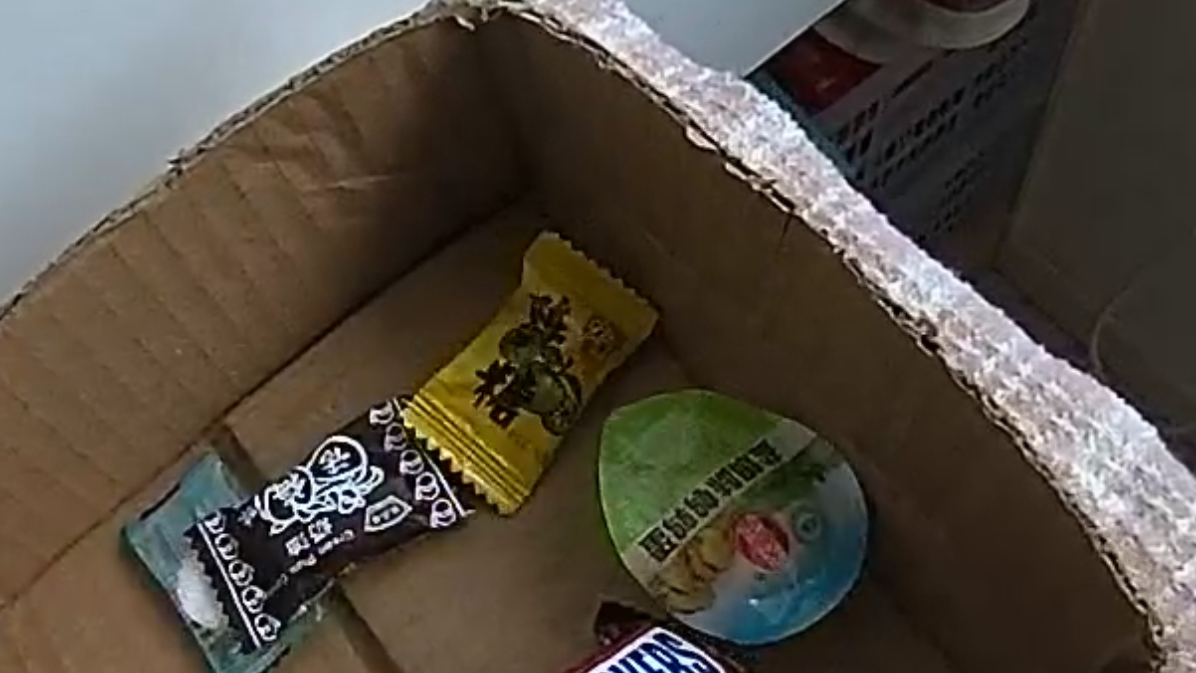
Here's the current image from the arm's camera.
Judging from the image, the yellow packet at (518, 385) is about 0.048 m long.
The range from the camera to the cardboard box at (341, 231) is 0.229 m.
In this image, the depth of the yellow packet at (518, 385) is roughly 0.226 m.
